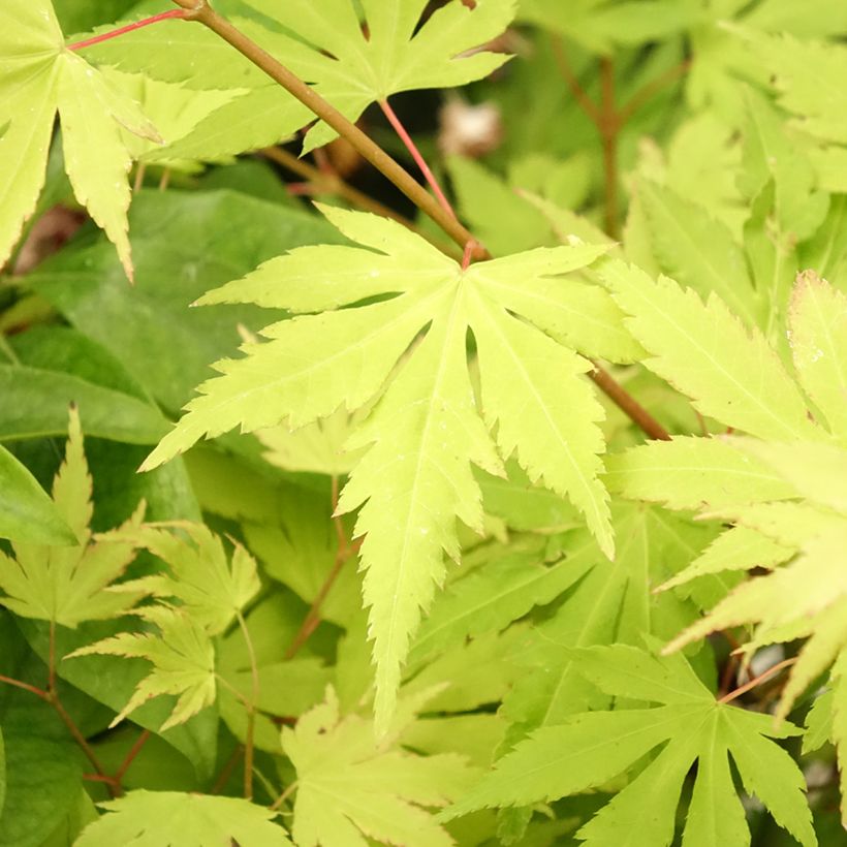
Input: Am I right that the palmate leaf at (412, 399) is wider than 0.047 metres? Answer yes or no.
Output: Yes
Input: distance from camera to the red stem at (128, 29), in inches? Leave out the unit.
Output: 7.3
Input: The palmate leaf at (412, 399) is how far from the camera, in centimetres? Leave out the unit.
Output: 18.9
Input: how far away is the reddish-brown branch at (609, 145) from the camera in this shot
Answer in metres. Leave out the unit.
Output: 0.347
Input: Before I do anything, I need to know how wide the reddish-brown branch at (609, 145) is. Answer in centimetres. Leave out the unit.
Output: 0.3
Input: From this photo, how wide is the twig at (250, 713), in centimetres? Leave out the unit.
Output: 0.1
